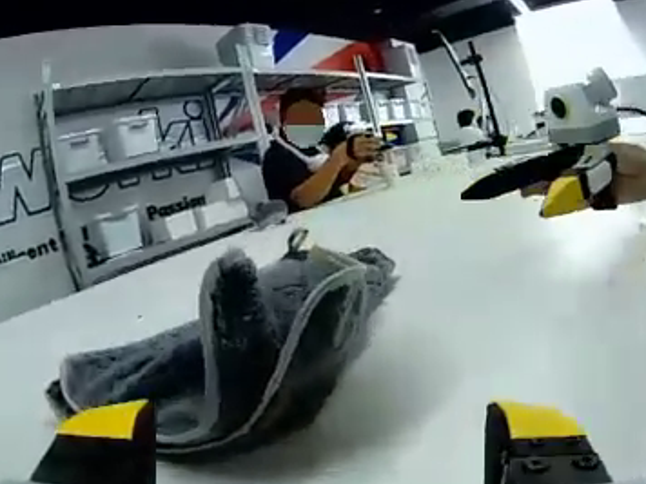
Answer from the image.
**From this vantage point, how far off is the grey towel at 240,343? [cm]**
17.2

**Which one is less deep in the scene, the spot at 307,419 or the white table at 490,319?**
spot at 307,419

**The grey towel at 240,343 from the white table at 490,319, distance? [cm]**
19.9

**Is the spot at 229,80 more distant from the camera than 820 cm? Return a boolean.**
False

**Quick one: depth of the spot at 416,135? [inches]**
206.9

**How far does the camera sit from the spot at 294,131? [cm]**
194.1

